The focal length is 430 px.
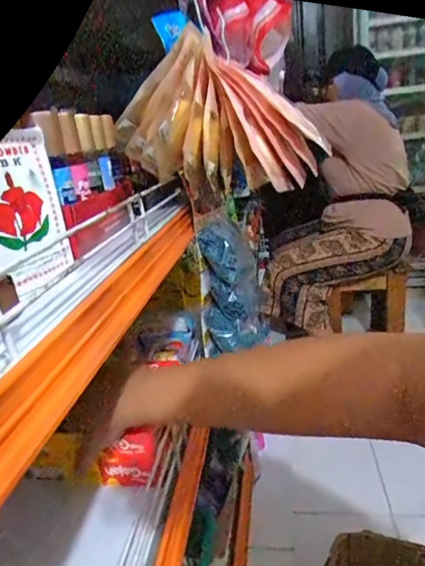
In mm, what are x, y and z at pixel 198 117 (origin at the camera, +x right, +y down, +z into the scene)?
(-15, -182, 472)

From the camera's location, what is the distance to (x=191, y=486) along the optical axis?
1.594ft

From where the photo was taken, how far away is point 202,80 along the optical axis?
0.46 m

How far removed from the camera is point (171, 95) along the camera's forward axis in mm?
468

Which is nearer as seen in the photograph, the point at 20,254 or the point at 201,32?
the point at 20,254

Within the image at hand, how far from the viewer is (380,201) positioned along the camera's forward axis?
1.61 metres

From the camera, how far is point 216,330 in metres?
0.58

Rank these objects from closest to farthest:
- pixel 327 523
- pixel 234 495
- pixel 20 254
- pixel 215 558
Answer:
1. pixel 20 254
2. pixel 215 558
3. pixel 234 495
4. pixel 327 523

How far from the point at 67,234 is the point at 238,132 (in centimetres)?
24.0

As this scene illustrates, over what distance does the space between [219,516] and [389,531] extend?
2.250ft

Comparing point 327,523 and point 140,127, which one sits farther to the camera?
point 327,523

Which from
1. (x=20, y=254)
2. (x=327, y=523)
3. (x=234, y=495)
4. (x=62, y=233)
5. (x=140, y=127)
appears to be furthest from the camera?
(x=327, y=523)

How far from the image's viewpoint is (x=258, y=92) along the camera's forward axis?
18.18 inches

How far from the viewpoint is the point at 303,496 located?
3.744ft

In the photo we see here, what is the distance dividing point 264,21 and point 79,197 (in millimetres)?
397

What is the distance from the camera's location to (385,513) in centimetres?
110.0

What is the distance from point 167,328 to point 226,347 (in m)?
0.20

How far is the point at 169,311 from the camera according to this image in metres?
0.77

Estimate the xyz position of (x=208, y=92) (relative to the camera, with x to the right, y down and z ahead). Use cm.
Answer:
(-0.4, -20.6, 46.7)

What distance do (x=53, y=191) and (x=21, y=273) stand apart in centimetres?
6.6

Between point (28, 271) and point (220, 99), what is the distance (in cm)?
29.2

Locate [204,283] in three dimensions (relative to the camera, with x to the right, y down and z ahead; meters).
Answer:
(-0.011, 0.000, 0.562)

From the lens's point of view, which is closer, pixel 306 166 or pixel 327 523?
pixel 306 166
